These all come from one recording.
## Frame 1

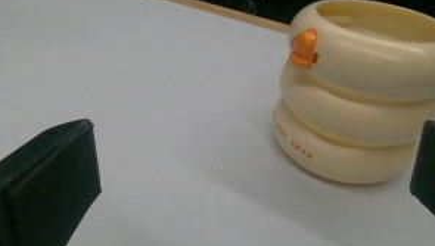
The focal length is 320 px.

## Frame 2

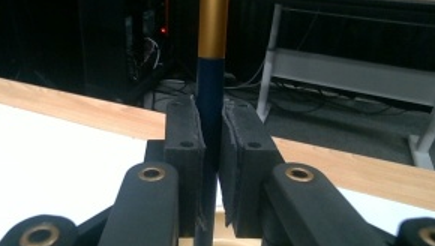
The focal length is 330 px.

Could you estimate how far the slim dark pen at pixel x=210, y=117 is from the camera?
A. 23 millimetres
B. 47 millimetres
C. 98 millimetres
C. 98 millimetres
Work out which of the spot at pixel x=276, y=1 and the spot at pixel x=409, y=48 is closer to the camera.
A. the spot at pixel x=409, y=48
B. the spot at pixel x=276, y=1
B. the spot at pixel x=276, y=1
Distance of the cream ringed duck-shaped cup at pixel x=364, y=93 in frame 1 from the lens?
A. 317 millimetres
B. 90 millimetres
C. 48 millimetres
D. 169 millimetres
D. 169 millimetres
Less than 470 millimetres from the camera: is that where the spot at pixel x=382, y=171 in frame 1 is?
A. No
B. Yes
B. Yes
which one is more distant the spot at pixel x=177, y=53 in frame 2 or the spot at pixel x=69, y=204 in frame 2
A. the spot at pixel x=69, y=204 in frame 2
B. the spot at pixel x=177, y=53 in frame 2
B. the spot at pixel x=177, y=53 in frame 2
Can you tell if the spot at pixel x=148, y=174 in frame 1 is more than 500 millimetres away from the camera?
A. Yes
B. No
B. No
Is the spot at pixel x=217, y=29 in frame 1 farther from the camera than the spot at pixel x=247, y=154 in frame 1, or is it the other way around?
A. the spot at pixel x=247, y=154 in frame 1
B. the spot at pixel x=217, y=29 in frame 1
B. the spot at pixel x=217, y=29 in frame 1
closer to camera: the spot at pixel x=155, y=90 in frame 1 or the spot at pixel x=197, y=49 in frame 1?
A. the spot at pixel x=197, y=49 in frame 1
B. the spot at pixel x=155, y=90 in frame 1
B. the spot at pixel x=155, y=90 in frame 1
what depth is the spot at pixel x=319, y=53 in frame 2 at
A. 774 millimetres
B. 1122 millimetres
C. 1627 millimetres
C. 1627 millimetres
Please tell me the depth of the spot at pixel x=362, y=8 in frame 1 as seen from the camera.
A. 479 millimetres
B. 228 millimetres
B. 228 millimetres
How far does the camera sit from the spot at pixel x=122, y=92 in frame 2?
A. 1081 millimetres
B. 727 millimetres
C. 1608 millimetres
C. 1608 millimetres
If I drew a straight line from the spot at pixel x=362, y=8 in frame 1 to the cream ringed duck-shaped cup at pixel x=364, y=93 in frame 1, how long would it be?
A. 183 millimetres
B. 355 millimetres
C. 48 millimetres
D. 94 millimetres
D. 94 millimetres
